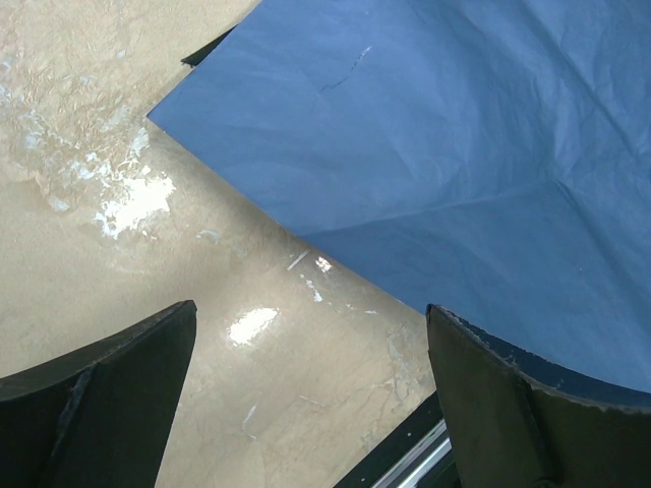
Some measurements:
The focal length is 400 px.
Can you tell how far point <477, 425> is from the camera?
About 9.8 cm.
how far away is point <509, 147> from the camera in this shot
About 31.4 cm.
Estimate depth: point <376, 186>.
About 26.8 cm.
